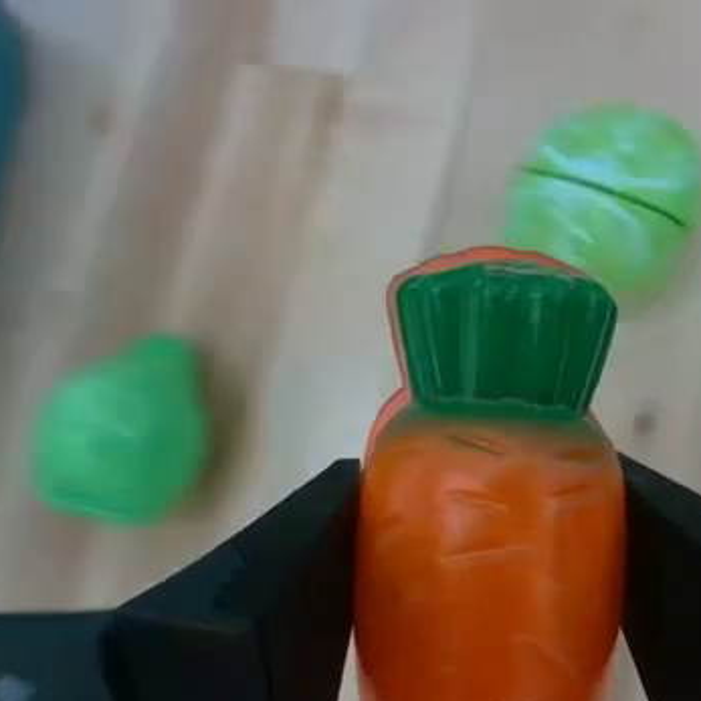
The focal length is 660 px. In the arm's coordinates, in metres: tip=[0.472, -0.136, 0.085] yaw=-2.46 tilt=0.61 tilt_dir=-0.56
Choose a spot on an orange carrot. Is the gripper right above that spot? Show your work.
Orange carrot: pixel (491, 546)
Going straight down, the gripper lands at: (475, 484)
Error right in the picture ≈ 0.007 m
Error up in the picture ≈ -0.009 m
Picture right, in the arm's axes = (cos(yaw), sin(yaw)) = (cos(-2.46), sin(-2.46)) = (-0.777, -0.630)
Picture up, in the arm's axes = (-sin(yaw), cos(yaw)) = (0.630, -0.777)
Move = error right × picture right + error up × picture up = 0.007 × (-0.777, -0.630) + (-0.009) × (0.630, -0.777) = (-0.011, 0.003) m
Goal = tip + move = (0.472, -0.136) + (-0.011, 0.003) = (0.461, -0.133) m
Distance to move = √((-0.011)² + 0.003²) = 0.011 m
Lined up (within 0.02 m)? 0.011 < 0.02, so yes
